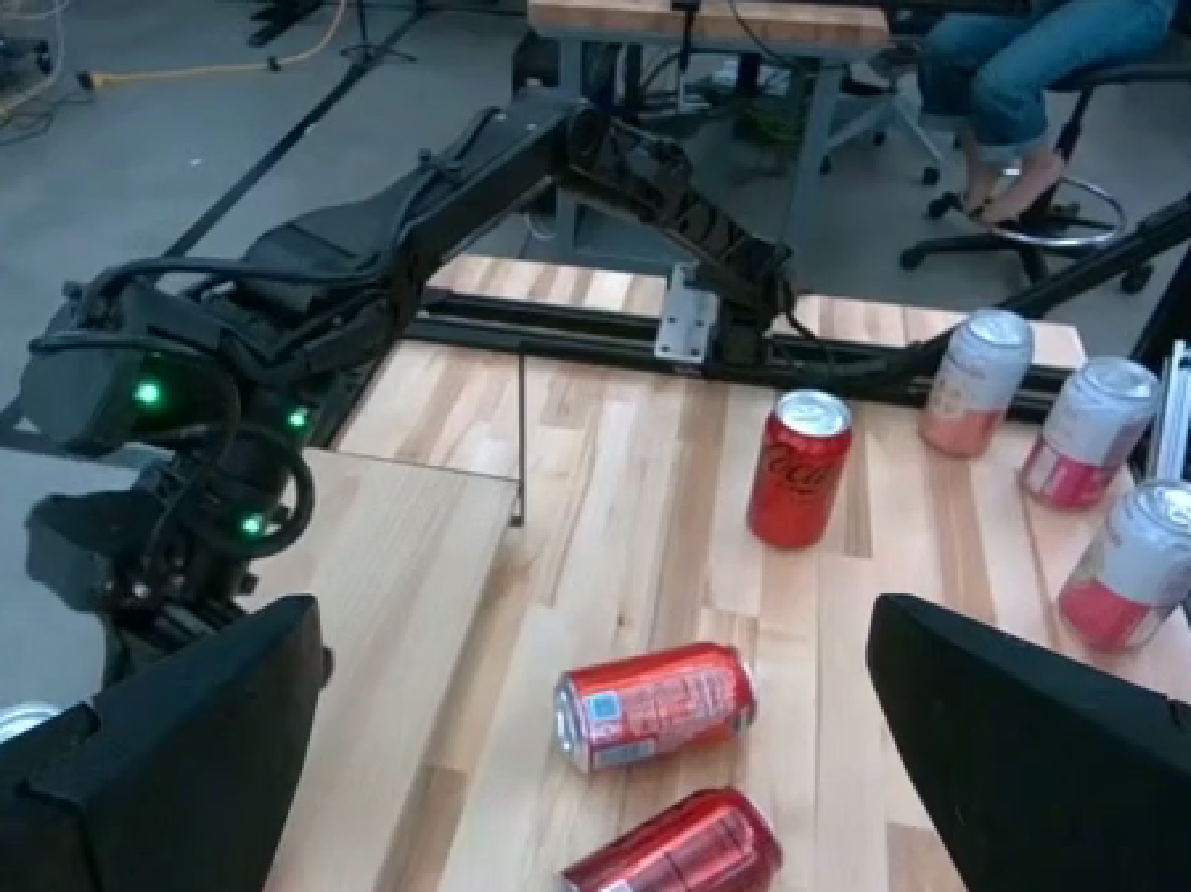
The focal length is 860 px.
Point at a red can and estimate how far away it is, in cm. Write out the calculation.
Location: (808, 427)
Edge pixels: (776, 543), (820, 393)
Apparent span = √((820 − 776)² + (543 − 393)²) = 156 px
True span ≈ 12.6 cm
Distance = focal length × true span ÷ apparent span = 860 × 12.6 ÷ 156 = 69.5 cm
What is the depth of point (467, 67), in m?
3.612
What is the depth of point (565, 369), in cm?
90.1
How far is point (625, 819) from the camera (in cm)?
53.8
